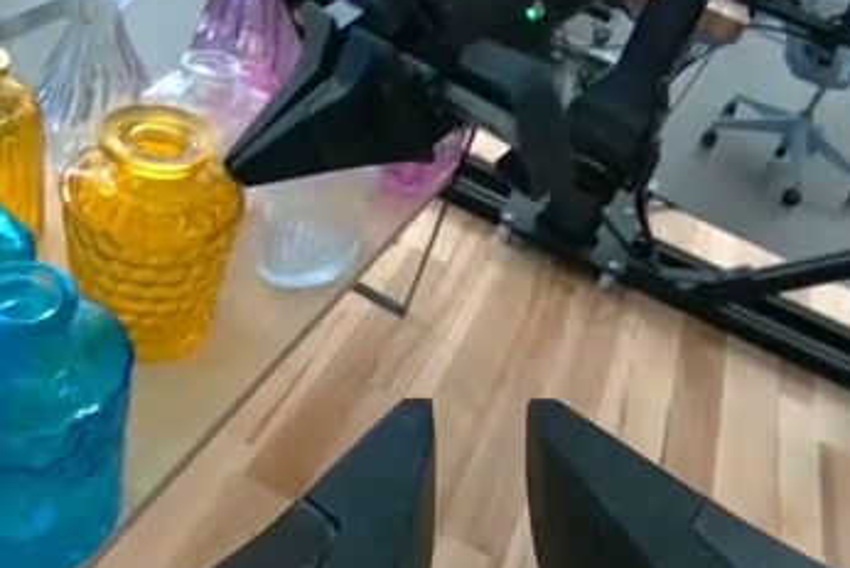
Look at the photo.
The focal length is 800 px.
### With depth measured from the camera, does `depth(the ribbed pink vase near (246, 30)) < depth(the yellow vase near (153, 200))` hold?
no

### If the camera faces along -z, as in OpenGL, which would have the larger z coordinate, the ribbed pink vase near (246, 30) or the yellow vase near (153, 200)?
the yellow vase

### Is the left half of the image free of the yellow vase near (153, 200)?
no

